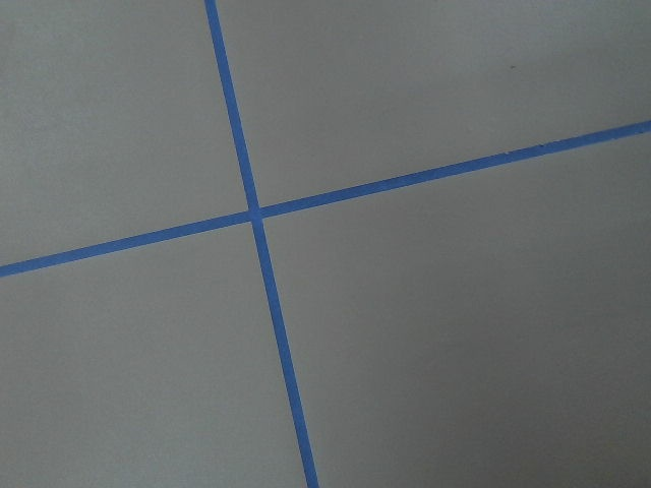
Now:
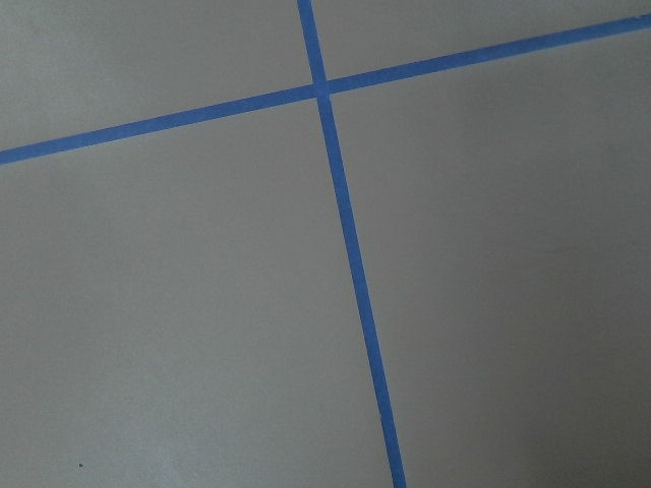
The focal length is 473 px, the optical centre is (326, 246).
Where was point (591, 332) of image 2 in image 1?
[489, 414]
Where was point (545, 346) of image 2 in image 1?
[450, 426]
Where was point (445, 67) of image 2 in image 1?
[353, 196]
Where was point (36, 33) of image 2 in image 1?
[27, 174]
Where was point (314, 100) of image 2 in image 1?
[249, 223]
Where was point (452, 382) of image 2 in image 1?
[371, 460]
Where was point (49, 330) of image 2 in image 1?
[26, 419]
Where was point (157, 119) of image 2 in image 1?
[122, 240]
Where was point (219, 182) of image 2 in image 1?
[172, 290]
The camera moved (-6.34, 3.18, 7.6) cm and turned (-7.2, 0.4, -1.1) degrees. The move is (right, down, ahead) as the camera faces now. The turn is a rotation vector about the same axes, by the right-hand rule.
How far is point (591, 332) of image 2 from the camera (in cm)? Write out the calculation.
Match in image 1: (489, 414)
Lens distortion: small
Without the rotation = (489, 414) rotated by (7.2, -0.4, 1.1) degrees = (477, 352)
Disparity in x = 477 - 591 = -114 px
Pixels from centre = 477 - 326 = 151 px
Depth = (focal length · move right - pixels from centre · move ahead) / disparity = (473 · (-6.34) - 151 · 7.6) / (-114) = (-2998.82 - 1147.6) / (-114) = -4146.42 / (-114) = 36.4 cm
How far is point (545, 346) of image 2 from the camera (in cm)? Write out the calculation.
Match in image 1: (450, 426)
Lens distortion: small
Without the rotation = (450, 426) rotated by (7.2, -0.4, 1.1) degrees = (439, 363)
Disparity in x = 439 - 545 = -106 px
Pixels from centre = 439 - 326 = 113 px
Depth = (focal length · move right - pixels from centre · move ahead) / disparity = (473 · (-6.34) - 113 · 7.6) / (-106) = (-2998.82 - 858.8) / (-106) = -3857.62 / (-106) = 36.4 cm
